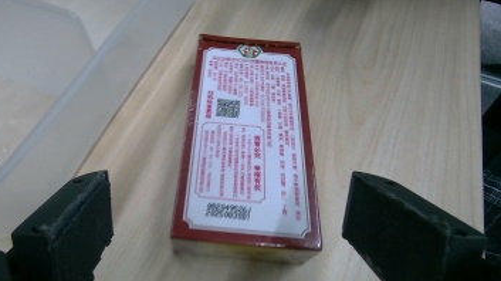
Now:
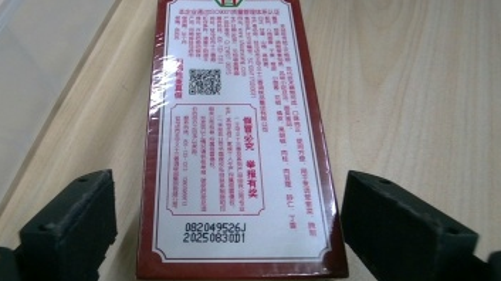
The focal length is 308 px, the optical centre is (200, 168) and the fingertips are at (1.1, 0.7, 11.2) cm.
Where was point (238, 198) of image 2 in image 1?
[246, 189]
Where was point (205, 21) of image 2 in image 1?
[231, 66]
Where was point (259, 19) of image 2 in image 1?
[270, 67]
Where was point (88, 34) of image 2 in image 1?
[142, 68]
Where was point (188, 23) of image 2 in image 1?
[218, 66]
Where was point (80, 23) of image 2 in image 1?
[138, 59]
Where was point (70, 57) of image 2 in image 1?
[128, 83]
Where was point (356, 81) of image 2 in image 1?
[344, 120]
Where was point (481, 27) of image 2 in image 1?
[444, 89]
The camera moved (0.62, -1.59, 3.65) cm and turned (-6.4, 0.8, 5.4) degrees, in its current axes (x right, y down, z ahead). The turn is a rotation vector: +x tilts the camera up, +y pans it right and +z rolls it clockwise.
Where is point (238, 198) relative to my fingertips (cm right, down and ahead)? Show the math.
In image 1: (246, 189)
Lens distortion: small
With the camera's turn undone = (246, 189) rotated by (6.4, -0.8, -5.4) degrees = (242, 150)
Parallax in y = 150 - 198 = -48 px
Pixels from centre = 150 - 168 = -18 px
Depth = (focal length · move down - pixels from centre · move ahead) / parallax = (308 · (-1.59) - (-18) · 3.65) / (-48) = (-489.72 - (-65.7)) / (-48) = -424.02 / (-48) = 8.8 cm
Right of the camera = (x - centre x) · depth / focal length = (238 - 200) · 8.8 / 308 = 1.1 cm
Down from the camera = (y - centre y) · depth / focal length = (198 - 168) · 8.8 / 308 = 0.9 cm
Offset = (right, down, depth) - fingertips = (1.1, 0.9, 8.8) - (1.1, 0.7, 11.2) = (0.0, 0.2, -2.4) cm
Would the fingertips close on that exact spot? yes
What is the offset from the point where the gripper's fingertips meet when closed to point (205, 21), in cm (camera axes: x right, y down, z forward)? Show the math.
In image 1: (231, 66)
Lens distortion: small
With the camera's turn undone = (231, 66) rotated by (6.4, -0.8, -5.4) degrees = (216, 24)
Parallax in x = 216 - 205 = 11 px
Pixels from centre = 216 - 200 = 16 px
Depth = (focal length · move right - pixels from centre · move ahead) / parallax = (308 · 0.62 - 16 · 3.65) / 11 = (190.96 - 58.4) / 11 = 132.56 / 11 = 12.1 cm
Right of the camera = (x - centre x) · depth / focal length = (205 - 200) · 12.1 / 308 = 0.2 cm
Down from the camera = (y - centre y) · depth / focal length = (21 - 168) · 12.1 / 308 = -5.8 cm
Offset = (right, down, depth) - fingertips = (0.2, -5.8, 12.1) - (1.1, 0.7, 11.2) = (-0.9, -6.5, 0.9) cm
Would the fingertips close on that exact spot? no
